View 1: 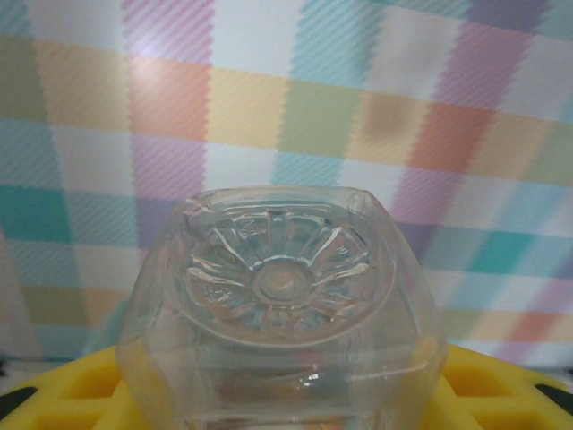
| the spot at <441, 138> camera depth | 0.45 m |
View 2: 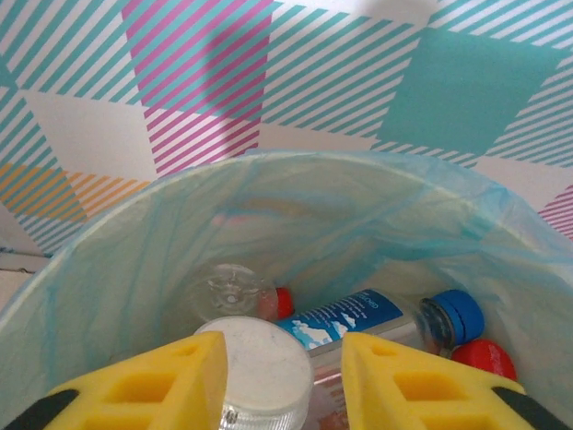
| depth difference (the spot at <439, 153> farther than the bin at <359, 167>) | 0.09 m |
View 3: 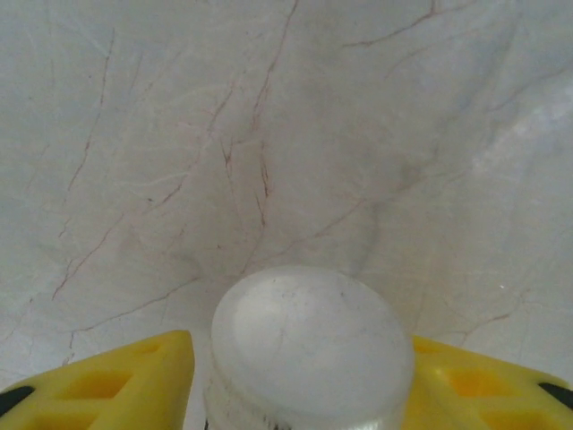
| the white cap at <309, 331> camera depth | 0.07 m |
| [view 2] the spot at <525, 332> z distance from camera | 0.18 m |
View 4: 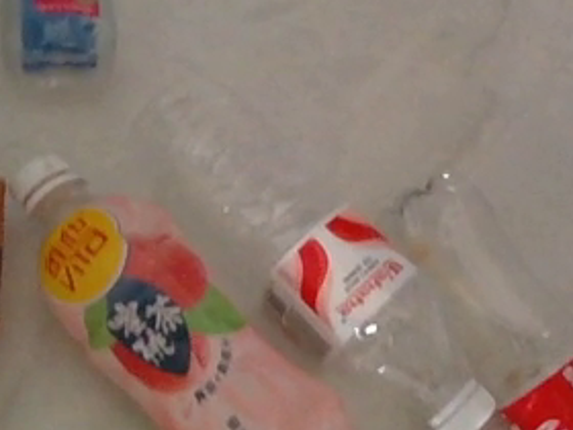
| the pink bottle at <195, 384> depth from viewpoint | 0.35 m |
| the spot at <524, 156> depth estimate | 0.50 m |
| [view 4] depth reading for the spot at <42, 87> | 0.46 m |
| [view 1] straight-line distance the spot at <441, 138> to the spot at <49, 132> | 0.48 m |
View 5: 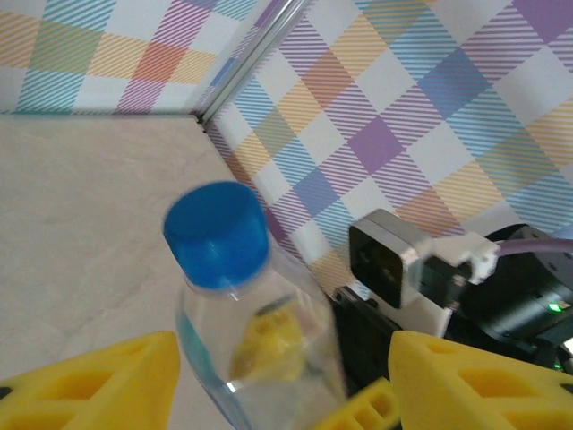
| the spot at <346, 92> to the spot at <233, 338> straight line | 0.69 m |
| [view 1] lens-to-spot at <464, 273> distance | 0.59 m |
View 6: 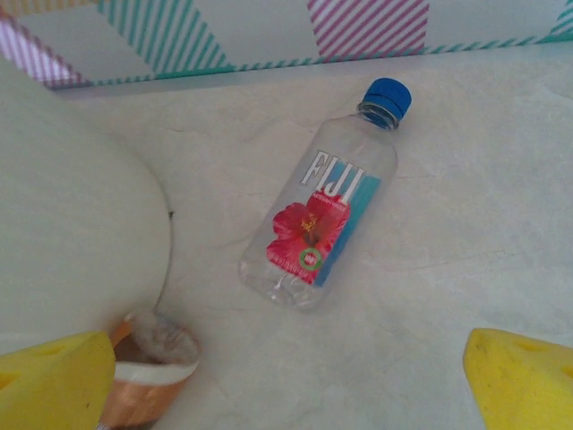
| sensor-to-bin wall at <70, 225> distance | 0.19 m |
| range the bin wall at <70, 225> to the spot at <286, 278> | 0.12 m |
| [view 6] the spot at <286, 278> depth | 0.21 m |
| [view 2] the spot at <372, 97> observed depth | 0.25 m |
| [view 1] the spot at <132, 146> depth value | 0.42 m |
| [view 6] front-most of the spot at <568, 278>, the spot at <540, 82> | the spot at <568, 278> |
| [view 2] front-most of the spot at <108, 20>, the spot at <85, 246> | the spot at <85, 246> |
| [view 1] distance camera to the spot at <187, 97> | 0.40 m |
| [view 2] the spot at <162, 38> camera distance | 0.22 m |
